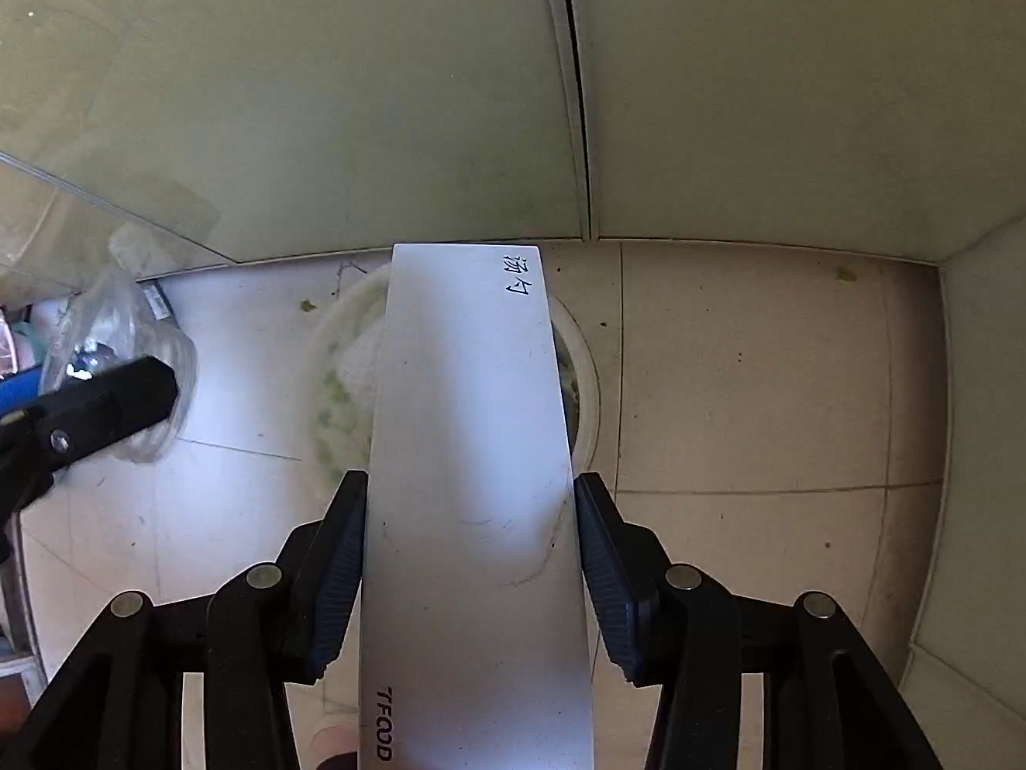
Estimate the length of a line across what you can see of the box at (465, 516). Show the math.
Actual size ~ 4.7 cm
Opposite edges: (366, 518), (573, 515)
Apparent size = sqrt((573 - 366)**2 + (518 - 515)**2) = 207 px
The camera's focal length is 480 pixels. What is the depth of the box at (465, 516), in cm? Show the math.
Depth = focal length * actual size / apparent size = 480 * 4.7 / 207 = 10.9 cm
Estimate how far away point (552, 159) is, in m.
0.233
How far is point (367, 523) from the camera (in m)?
0.102
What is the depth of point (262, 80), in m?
0.165
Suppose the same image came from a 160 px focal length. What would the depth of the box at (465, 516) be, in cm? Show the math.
Depth = focal length * actual size / apparent size = 160 * 4.7 / 207 = 3.6 cm
